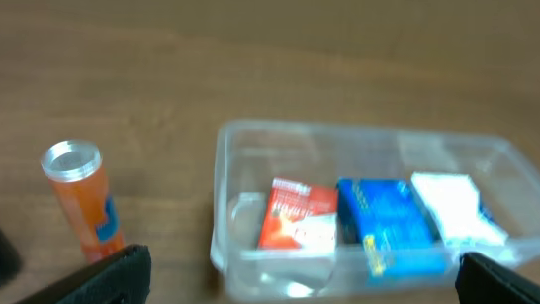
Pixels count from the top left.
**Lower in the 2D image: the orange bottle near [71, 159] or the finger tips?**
the finger tips

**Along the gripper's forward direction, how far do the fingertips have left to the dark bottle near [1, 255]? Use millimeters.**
110 mm

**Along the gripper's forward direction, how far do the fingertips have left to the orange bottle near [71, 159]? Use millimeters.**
89 mm

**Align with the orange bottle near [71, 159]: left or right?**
left

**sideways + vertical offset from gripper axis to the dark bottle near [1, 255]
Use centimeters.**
left 22.8 cm; down 10.6 cm

